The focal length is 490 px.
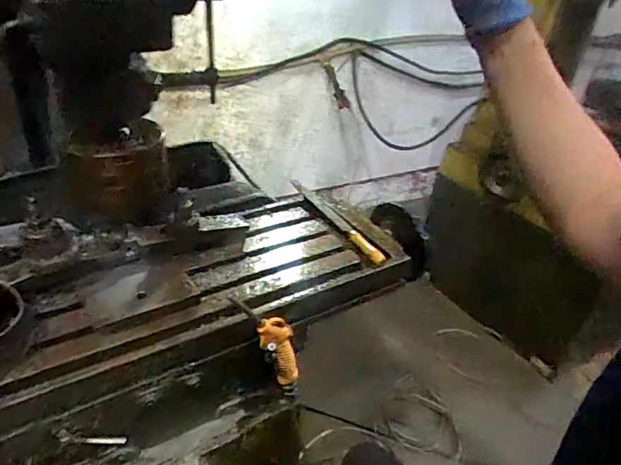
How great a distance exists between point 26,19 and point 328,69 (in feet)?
5.51

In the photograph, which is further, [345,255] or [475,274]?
[475,274]

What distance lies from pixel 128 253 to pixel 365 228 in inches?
15.07

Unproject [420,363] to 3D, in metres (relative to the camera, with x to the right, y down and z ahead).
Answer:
(0.417, 0.500, 1.874)

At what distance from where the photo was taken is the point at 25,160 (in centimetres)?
91.2

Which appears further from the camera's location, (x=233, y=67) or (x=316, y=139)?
(x=316, y=139)

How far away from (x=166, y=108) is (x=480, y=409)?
1529 millimetres

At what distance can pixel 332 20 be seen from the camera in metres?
1.88

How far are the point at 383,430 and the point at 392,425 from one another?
0.03m

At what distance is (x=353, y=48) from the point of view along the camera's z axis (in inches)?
83.40

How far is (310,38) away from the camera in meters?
1.94

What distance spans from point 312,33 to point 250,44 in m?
0.28

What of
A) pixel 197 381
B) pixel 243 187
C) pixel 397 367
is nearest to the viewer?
pixel 197 381

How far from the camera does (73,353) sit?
1.853 ft

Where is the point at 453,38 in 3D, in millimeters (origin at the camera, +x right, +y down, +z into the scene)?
(662, -901, 2284)

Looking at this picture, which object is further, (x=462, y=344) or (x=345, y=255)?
(x=462, y=344)

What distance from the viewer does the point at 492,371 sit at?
1.89 metres

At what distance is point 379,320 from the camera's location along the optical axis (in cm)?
181.9

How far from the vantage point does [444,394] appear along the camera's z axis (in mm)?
1624

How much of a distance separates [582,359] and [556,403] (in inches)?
12.00

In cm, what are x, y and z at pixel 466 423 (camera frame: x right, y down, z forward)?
(48.7, 59.8, 154.4)

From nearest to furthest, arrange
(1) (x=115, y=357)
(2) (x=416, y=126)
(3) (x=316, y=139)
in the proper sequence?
(1) (x=115, y=357)
(3) (x=316, y=139)
(2) (x=416, y=126)

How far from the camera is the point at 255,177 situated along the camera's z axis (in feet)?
7.53
